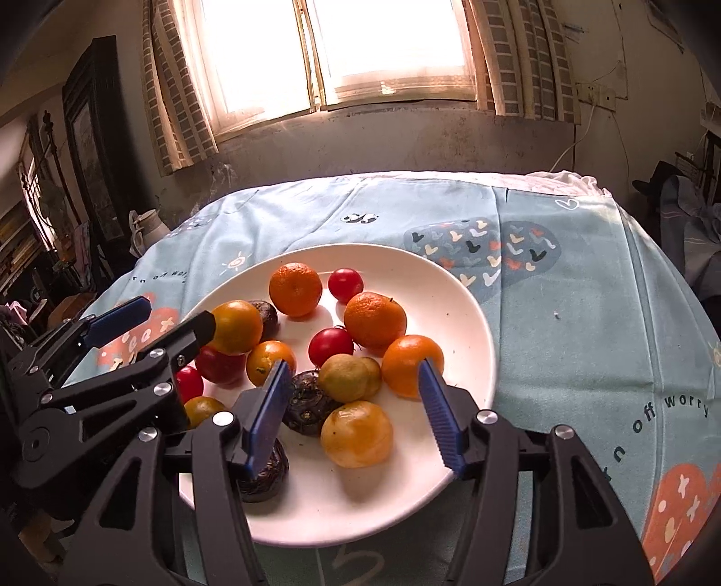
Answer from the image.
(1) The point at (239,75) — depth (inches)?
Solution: approximately 32.1 in
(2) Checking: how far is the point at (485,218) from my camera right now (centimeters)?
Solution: approximately 27.6 cm
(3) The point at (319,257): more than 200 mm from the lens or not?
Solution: yep
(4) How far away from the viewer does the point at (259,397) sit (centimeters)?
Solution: approximately 9.0 cm
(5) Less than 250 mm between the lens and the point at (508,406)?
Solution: yep
